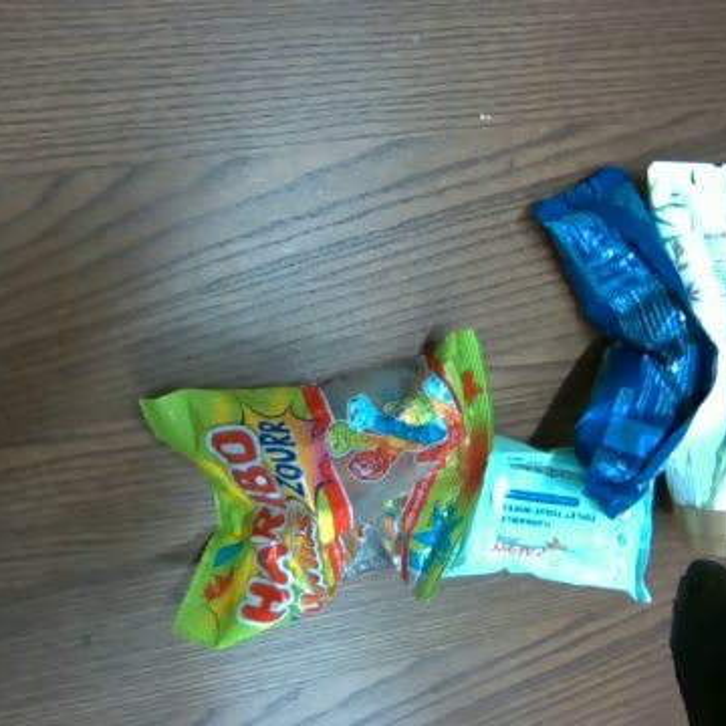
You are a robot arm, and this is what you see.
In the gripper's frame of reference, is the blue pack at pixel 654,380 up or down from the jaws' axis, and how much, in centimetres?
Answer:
7.8 centimeters down
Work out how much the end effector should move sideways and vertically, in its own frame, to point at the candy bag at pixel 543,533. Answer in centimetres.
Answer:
11.7 centimeters right, 15.4 centimeters down
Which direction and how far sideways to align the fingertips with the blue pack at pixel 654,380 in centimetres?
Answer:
16.9 centimeters right
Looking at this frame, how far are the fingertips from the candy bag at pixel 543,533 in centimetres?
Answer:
27.5 centimeters
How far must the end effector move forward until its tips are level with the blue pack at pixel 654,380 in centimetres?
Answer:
22.0 centimeters
